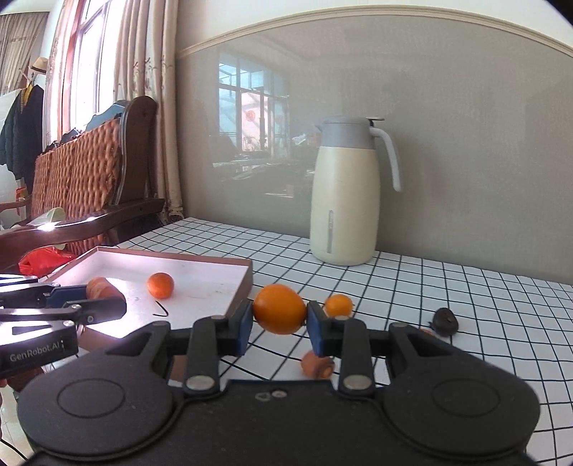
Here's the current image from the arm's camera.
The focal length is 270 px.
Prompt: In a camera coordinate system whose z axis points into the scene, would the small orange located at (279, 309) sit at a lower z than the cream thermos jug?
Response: Yes

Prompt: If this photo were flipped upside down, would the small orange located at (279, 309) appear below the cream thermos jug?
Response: No

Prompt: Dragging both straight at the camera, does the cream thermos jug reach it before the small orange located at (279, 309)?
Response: No

